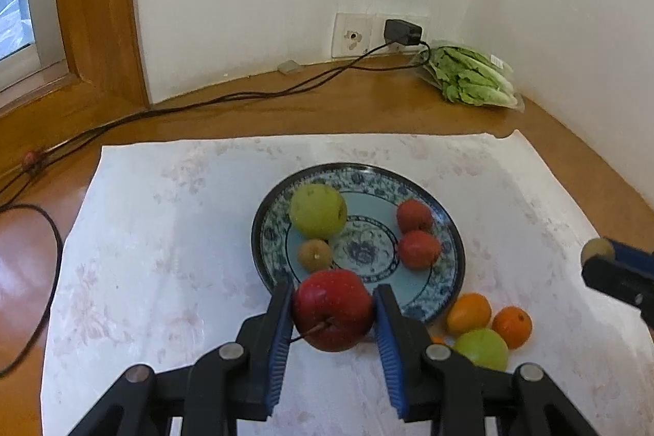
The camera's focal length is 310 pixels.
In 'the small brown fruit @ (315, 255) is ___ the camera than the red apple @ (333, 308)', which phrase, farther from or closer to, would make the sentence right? farther from
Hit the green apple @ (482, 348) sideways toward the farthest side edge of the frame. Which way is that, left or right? left
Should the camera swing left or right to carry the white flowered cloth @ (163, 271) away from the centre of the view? right
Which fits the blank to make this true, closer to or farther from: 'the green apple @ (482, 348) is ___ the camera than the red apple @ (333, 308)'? farther from
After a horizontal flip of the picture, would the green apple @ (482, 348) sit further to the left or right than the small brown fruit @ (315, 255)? left
